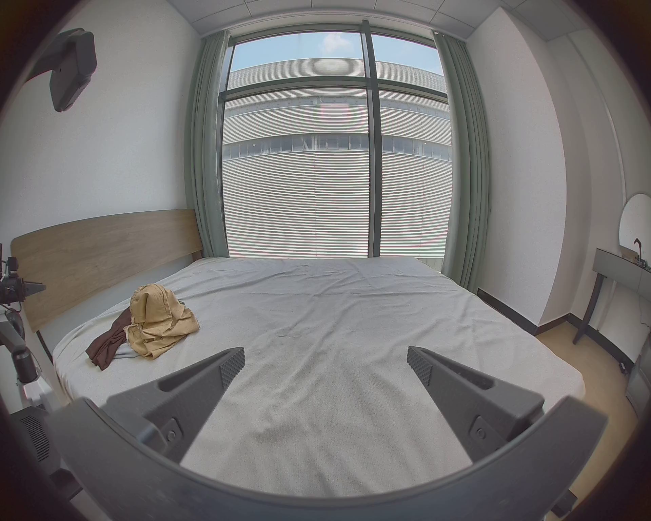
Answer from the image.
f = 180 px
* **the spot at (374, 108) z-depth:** 3.9 ft
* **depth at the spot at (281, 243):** 5.3 ft
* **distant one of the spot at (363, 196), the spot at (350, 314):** The spot at (363, 196)
